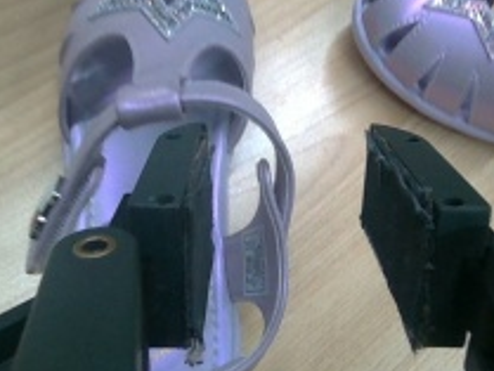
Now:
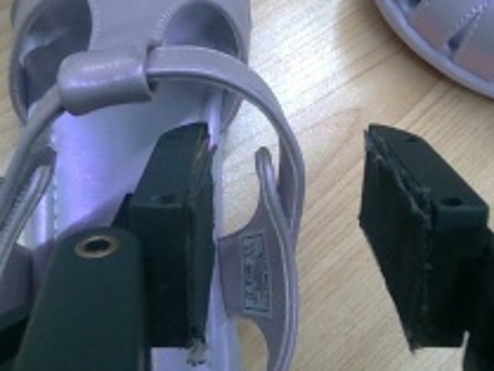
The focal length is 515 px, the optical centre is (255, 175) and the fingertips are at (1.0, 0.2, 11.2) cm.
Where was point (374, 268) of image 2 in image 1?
[354, 269]
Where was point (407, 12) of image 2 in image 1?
[384, 57]
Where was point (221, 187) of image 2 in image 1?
[224, 196]
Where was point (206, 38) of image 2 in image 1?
[219, 76]
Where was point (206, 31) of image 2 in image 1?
[218, 70]
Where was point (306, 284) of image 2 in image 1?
[296, 281]
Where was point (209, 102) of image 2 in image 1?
[218, 127]
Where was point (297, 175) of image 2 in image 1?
[290, 181]
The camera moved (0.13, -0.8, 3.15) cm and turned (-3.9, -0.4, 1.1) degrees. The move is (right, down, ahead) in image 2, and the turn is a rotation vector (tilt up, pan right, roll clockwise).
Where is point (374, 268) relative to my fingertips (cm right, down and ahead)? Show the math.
Match in image 1: (354, 269)
Lens distortion: small
Without the rotation = (354, 269) rotated by (3.9, 0.4, -1.1) degrees = (358, 231)
Disparity in y = 231 - 268 = -37 px
Pixels from centre = 231 - 175 = 56 px
Depth = (focal length * move down - pixels from centre * move ahead) / disparity = (515 * (-0.8) - 56 * 3.15) / (-37) = (-412 - 176.4) / (-37) = -588.4 / (-37) = 15.9 cm
Right of the camera = (x - centre x) * depth / focal length = (374 - 255) * 15.9 / 515 = 3.7 cm
Down from the camera = (y - centre y) * depth / focal length = (268 - 175) * 15.9 / 515 = 2.9 cm
Offset = (right, down, depth) - fingertips = (3.7, 2.9, 15.9) - (1.0, 0.2, 11.2) = (2.7, 2.7, 4.7) cm
Between the fingers? no
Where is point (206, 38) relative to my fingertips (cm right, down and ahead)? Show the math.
Match in image 1: (219, 76)
Lens distortion: small
Without the rotation = (219, 76) rotated by (3.9, 0.4, -1.1) degrees = (220, 40)
Disparity in x = 220 - 206 = 14 px
Pixels from centre = 220 - 255 = -35 px
Depth = (focal length * move right - pixels from centre * move ahead) / disparity = (515 * 0.13 - (-35) * 3.15) / 14 = (66.95 - (-110.25)) / 14 = 177.2 / 14 = 12.7 cm
Right of the camera = (x - centre x) * depth / focal length = (206 - 255) * 12.7 / 515 = -1.2 cm
Down from the camera = (y - centre y) * depth / focal length = (38 - 175) * 12.7 / 515 = -3.4 cm
Offset = (right, down, depth) - fingertips = (-1.2, -3.4, 12.7) - (1.0, 0.2, 11.2) = (-2.2, -3.6, 1.5) cm
Between the fingers? no
